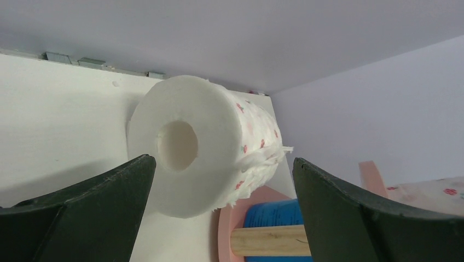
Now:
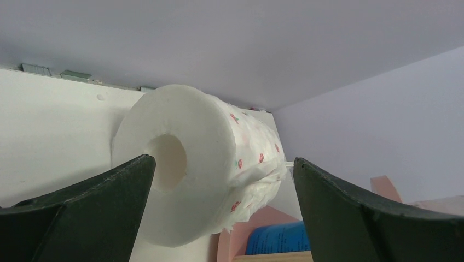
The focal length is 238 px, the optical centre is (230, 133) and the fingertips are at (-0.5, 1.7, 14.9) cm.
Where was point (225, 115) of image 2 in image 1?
[233, 105]
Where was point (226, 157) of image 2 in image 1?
[233, 143]
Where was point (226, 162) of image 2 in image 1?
[233, 148]
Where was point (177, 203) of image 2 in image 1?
[188, 181]
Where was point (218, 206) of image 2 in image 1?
[224, 185]
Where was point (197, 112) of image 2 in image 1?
[207, 102]
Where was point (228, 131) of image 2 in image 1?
[236, 121]
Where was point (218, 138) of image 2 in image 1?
[226, 126]
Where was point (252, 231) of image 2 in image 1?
[250, 207]
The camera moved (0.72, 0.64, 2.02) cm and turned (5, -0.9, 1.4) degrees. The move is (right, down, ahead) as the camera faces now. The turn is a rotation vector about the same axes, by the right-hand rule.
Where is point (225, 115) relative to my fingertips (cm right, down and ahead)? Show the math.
Same point in image 1: (233, 105)
Lens distortion: small
Without the rotation = (233, 105) rotated by (-5, 0.9, -1.4) degrees = (236, 126)
Shift in x = 236 - 225 = 11 px
Pixels from centre = 236 - 230 = 6 px
Depth = (focal length · move right - pixels from centre · move ahead) / shift = (238 · 0.72 - 6 · 2.02) / 11 = (171.36 - 12.12) / 11 = 159.24 / 11 = 14.5 cm
Right of the camera = (x - centre x) · depth / focal length = (225 - 230) · 14.5 / 238 = -0.3 cm
Down from the camera = (y - centre y) · depth / focal length = (115 - 133) · 14.5 / 238 = -1.1 cm
From the fingertips = (right, down, depth) - fingertips = (-0.3, -1.1, 14.5) - (-0.5, 1.7, 14.9) = (0.2, -2.8, -0.4) cm
Would the fingertips close on that exact spot? no
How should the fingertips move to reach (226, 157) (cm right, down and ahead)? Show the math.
Same point in image 1: (233, 143)
Lens distortion: small
Without the rotation = (233, 143) rotated by (-5, 0.9, -1.4) degrees = (237, 164)
Shift in x = 237 - 226 = 11 px
Pixels from centre = 237 - 230 = 7 px
Depth = (focal length · move right - pixels from centre · move ahead) / shift = (238 · 0.72 - 7 · 2.02) / 11 = (171.36 - 14.14) / 11 = 157.22 / 11 = 14.3 cm
Right of the camera = (x - centre x) · depth / focal length = (226 - 230) · 14.3 / 238 = -0.2 cm
Down from the camera = (y - centre y) · depth / focal length = (157 - 133) · 14.3 / 238 = 1.4 cm
From the fingertips = (right, down, depth) - fingertips = (-0.2, 1.4, 14.3) - (-0.5, 1.7, 14.9) = (0.3, -0.3, -0.6) cm
Would the fingertips close on that exact spot? yes
